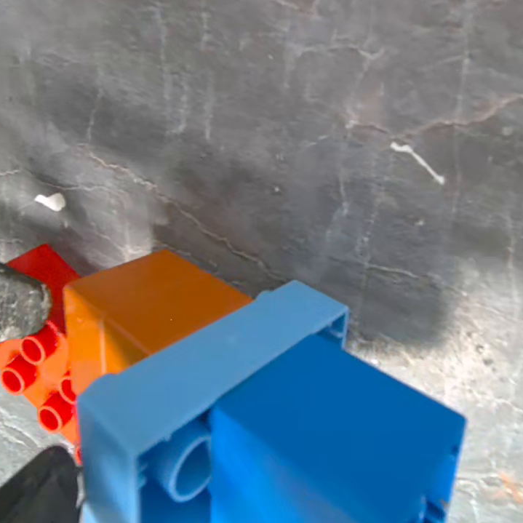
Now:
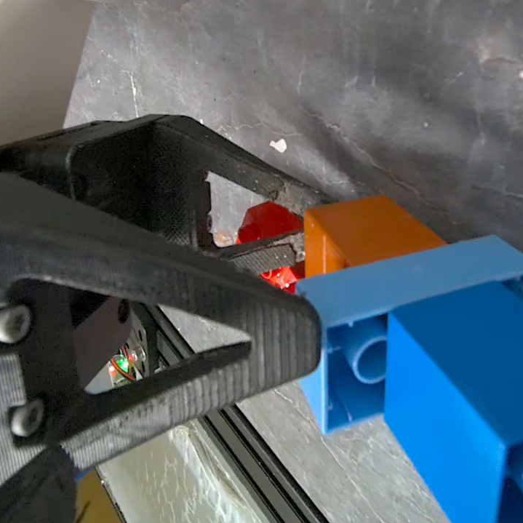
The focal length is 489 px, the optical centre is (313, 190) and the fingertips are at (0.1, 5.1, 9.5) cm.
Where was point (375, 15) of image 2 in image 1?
[214, 55]
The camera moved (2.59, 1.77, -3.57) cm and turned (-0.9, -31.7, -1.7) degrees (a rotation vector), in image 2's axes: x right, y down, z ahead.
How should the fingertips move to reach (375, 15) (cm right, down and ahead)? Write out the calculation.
In image 1: (214, 55)
Lens distortion: small
With the camera's turn undone = (214, 55) rotated by (0.9, 31.7, 1.7) degrees = (498, 41)
Parallax in x = 498 - 375 = 123 px
Pixels from centre = 498 - 313 = 185 px
Depth = (focal length × move right - pixels from centre × move ahead) / parallax = (489 × 2.59 - 185 × (-3.57)) / 123 = (1266.51 - (-660.45)) / 123 = 1926.96 / 123 = 15.7 cm
Right of the camera ≈ 2.0 cm
Down from the camera ≈ -5.2 cm
From the fingertips = (right, down, depth) - fingertips = (2.0, -5.2, 15.7) - (0.1, 5.1, 9.5) = (1.9, -10.3, 6.2) cm
Between the fingers? no
